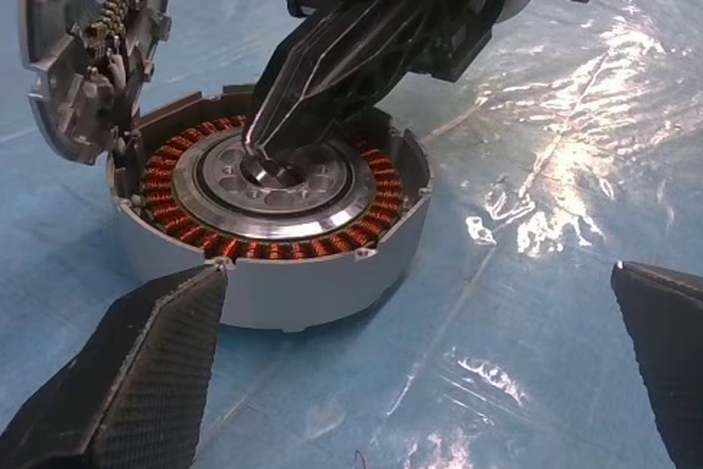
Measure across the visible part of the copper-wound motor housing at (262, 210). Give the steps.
True span: about 8.5 cm
Endpoints: (110, 187), (418, 235)
Span in pixels = sqrt((418 - 110)^2 + (235 - 187)^2) = 312 px
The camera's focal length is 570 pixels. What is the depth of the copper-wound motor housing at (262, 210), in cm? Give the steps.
Depth = focal length * true span / span in pixels = 570 * 8.5 / 312 = 15.5 cm
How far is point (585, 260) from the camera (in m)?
0.202
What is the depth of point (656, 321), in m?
0.085
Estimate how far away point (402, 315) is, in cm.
16.7
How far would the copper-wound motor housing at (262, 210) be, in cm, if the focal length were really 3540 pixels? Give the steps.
Depth = focal length * true span / span in pixels = 3540 * 8.5 / 312 = 96.4 cm
